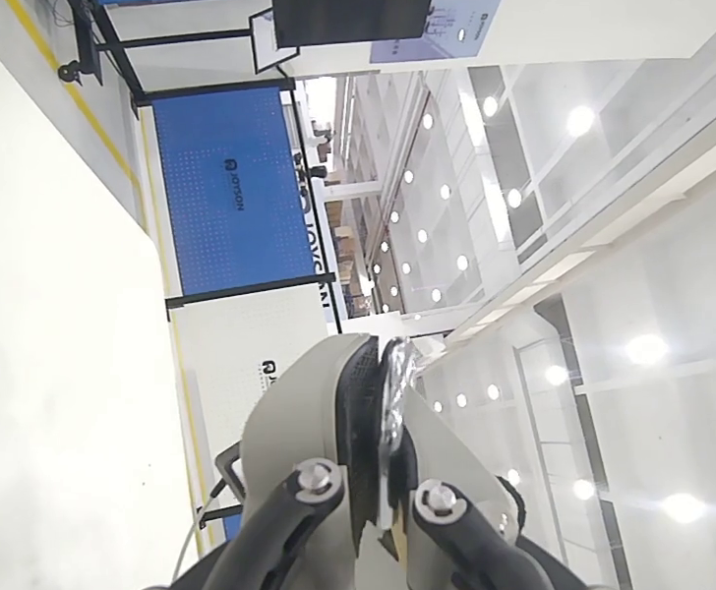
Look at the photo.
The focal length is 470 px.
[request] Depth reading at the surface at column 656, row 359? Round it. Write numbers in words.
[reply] six hundred forty-five centimetres
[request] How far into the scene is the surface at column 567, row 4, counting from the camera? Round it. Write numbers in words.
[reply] three hundred fifty-one centimetres
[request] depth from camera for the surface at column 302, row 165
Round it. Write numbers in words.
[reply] three hundred sixty-four centimetres
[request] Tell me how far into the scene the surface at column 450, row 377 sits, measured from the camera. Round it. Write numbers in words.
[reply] nine hundred forty-nine centimetres
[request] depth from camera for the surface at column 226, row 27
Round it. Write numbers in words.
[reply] three hundred twenty-five centimetres
